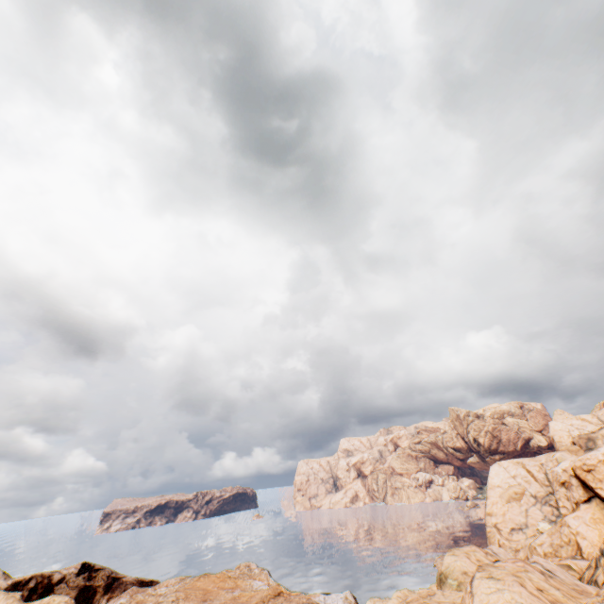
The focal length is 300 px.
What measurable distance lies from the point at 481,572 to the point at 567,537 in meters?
49.7

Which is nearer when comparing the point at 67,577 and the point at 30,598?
the point at 30,598

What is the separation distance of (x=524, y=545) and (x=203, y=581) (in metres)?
71.0

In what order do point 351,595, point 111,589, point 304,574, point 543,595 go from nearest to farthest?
point 543,595, point 351,595, point 111,589, point 304,574

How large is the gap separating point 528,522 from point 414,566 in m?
29.3

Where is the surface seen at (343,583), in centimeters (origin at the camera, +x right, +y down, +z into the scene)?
(921, 6180, 6625)

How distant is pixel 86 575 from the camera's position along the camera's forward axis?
6425 centimetres

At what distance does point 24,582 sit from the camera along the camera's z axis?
5659cm

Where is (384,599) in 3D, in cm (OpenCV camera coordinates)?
(1324, 4776, 4844)

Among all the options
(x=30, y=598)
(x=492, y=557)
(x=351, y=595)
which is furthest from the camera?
(x=30, y=598)

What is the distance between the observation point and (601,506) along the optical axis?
5909 centimetres

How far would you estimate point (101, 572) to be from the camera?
66938mm

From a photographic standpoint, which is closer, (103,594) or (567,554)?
(567,554)

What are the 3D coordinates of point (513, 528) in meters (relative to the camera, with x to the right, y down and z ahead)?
(51.87, 55.57, 73.94)

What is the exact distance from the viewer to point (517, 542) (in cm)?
7100

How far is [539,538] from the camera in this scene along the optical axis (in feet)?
203

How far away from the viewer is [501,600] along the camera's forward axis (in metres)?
24.2

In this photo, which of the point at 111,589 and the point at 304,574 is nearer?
the point at 111,589

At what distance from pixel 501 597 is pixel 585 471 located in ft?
186

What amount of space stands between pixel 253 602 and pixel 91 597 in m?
55.5

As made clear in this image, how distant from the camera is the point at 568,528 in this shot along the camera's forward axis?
58.8 metres

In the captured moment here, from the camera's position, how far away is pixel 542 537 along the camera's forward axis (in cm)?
6159

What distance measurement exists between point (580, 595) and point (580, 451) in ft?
204
